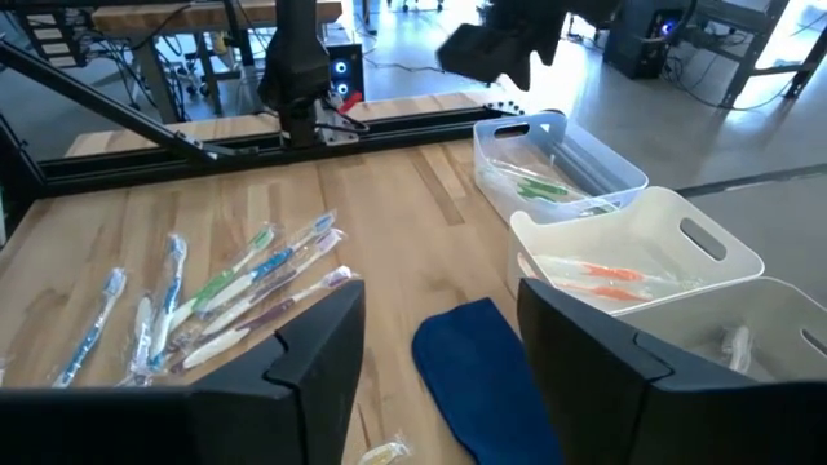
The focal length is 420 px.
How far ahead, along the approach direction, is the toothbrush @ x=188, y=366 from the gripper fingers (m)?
Around 0.205 meters forward.

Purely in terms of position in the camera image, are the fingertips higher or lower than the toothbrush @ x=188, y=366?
The fingertips are higher in the camera image.

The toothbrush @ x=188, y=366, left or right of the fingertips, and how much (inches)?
Probably 8.2 inches left.

